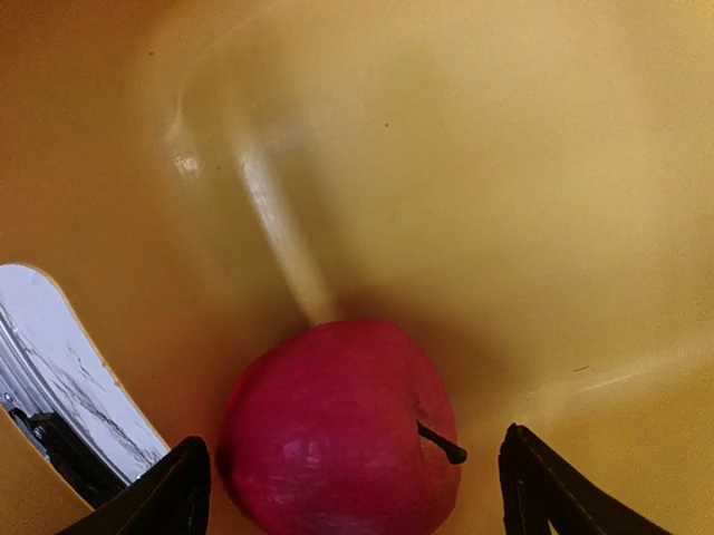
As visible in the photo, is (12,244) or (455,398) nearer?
(12,244)

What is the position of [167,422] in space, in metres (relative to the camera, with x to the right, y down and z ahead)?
(-0.053, 0.047, 0.099)

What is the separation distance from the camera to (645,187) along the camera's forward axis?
0.097 m

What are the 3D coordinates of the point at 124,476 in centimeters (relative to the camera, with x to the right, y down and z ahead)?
(-19.0, 18.0, 25.5)

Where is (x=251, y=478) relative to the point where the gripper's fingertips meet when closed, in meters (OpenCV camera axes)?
(-0.025, 0.002, -0.010)

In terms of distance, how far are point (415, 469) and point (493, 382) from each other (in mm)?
65

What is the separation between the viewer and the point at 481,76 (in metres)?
0.095

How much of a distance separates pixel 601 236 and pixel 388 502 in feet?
0.333

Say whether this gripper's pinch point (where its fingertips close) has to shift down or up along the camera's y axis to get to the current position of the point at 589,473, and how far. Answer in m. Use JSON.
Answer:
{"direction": "down", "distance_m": 0.023}

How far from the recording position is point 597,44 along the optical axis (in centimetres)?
8.3

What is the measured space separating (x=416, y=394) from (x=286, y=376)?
36mm

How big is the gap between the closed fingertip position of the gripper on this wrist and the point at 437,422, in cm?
2.8

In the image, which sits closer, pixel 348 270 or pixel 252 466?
pixel 252 466

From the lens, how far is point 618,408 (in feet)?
0.394

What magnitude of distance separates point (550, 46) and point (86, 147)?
134mm

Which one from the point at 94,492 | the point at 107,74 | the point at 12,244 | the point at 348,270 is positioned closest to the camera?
the point at 12,244

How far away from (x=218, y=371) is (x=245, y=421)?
0.036 meters

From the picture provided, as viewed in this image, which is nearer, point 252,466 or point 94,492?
point 252,466

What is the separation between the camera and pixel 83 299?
0.085m

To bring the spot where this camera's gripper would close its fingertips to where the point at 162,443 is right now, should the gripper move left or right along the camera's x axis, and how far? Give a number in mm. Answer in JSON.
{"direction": "left", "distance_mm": 56}

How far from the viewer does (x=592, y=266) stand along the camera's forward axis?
0.111 m

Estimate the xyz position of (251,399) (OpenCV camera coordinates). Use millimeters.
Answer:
(-25, 35, 94)

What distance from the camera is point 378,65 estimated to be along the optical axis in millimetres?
98

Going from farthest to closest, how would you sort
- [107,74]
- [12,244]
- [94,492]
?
[94,492] > [107,74] > [12,244]

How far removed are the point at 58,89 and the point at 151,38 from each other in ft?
0.109

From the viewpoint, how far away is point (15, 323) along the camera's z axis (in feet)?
0.625

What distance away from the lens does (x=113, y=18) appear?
0.076m
